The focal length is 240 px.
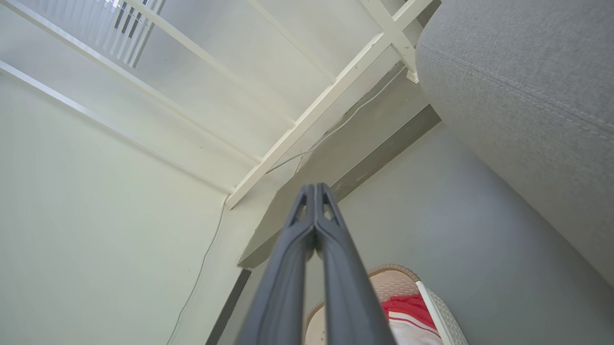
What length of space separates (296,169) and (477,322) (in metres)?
0.813

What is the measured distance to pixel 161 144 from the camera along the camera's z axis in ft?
2.788

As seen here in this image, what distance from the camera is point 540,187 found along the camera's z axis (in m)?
0.217

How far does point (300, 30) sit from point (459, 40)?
692 mm

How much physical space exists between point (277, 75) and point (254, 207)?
567mm

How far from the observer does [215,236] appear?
0.951 meters

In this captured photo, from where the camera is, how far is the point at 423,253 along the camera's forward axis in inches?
19.69

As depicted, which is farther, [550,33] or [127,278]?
[127,278]

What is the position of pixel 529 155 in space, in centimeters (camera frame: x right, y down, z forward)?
(19.8, -1.5, 20.1)

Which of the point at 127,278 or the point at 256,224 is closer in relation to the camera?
the point at 127,278

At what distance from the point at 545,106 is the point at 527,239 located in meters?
0.317

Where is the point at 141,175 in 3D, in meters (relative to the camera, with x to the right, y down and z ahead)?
(-0.591, 0.012, 0.819)

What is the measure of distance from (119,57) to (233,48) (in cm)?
38.8

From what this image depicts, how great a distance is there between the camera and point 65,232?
27.58 inches

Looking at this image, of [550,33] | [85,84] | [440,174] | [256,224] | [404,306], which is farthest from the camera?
[256,224]

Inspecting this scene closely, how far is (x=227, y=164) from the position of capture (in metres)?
0.979

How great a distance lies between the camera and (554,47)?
0.548 feet

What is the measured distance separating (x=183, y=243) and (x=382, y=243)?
73.2 centimetres

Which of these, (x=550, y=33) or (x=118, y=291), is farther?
(x=118, y=291)

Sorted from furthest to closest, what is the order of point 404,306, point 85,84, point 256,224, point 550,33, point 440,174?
point 256,224, point 85,84, point 440,174, point 404,306, point 550,33

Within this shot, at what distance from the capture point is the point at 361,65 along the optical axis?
2.210 ft

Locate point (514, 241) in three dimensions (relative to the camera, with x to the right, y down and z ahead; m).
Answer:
(0.354, 0.118, 0.387)

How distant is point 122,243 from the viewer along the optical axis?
78.3 centimetres
